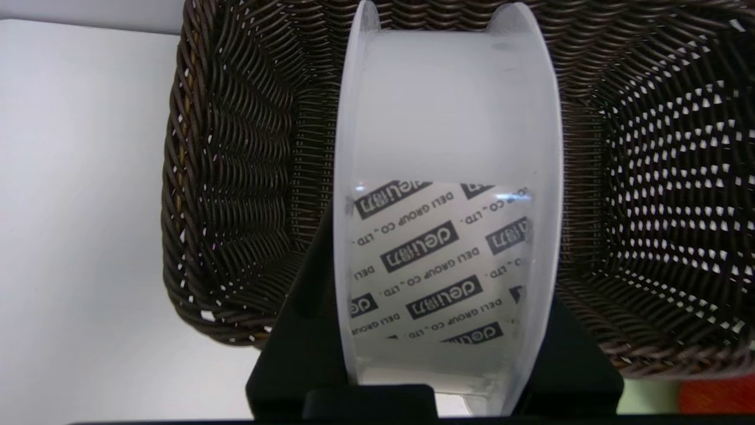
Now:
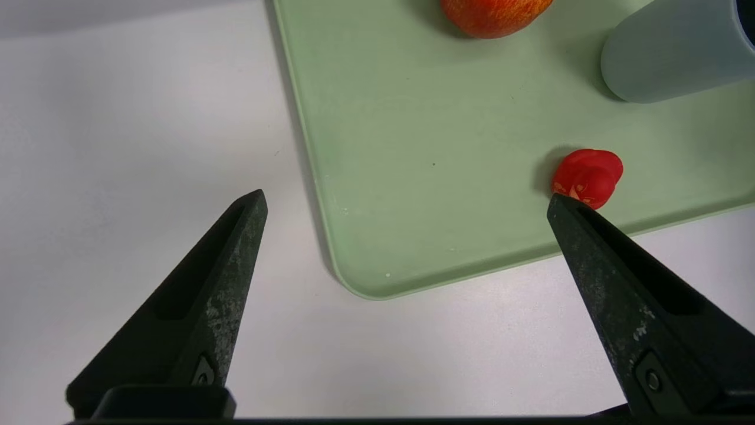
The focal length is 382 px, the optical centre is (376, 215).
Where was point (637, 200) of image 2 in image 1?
out of view
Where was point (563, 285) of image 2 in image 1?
out of view
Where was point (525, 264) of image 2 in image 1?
out of view
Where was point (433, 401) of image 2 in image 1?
out of view
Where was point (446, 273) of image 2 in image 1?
out of view
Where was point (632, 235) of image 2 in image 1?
out of view
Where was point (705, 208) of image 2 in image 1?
out of view
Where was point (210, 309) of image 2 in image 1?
on the gripper
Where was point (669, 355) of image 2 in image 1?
on the gripper
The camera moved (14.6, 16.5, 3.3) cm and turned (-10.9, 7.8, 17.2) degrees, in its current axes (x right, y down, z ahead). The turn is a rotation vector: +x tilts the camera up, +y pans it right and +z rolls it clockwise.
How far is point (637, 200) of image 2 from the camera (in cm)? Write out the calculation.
Same point in image 1: out of view, so can't triangulate
Depth ≈ 30.7 cm
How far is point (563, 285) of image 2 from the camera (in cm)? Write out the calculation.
Same point in image 1: out of view, so can't triangulate
Depth ≈ 30.4 cm
